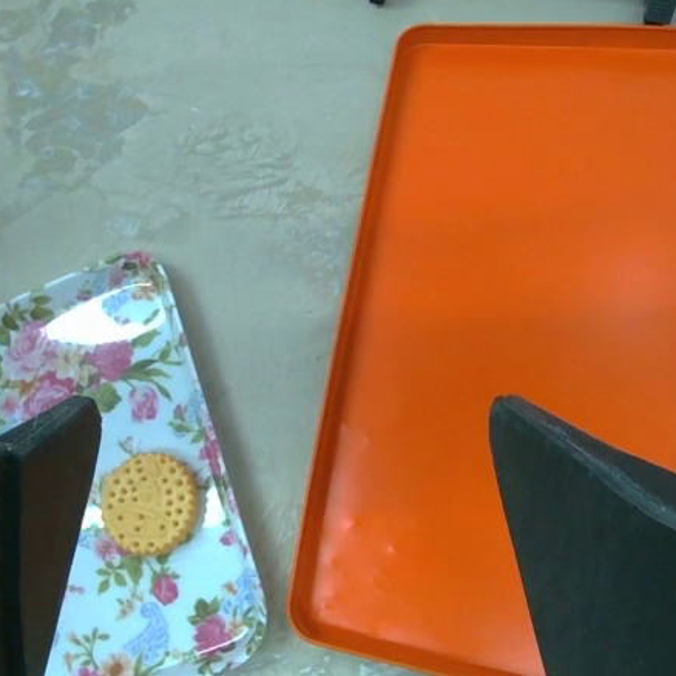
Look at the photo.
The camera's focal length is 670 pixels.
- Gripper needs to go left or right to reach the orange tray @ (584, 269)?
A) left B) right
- B
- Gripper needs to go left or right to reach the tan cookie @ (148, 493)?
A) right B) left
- B
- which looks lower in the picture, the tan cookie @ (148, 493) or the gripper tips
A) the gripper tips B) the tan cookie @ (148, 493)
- B
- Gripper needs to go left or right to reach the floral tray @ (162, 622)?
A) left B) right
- A
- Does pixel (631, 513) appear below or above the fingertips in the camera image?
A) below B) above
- A
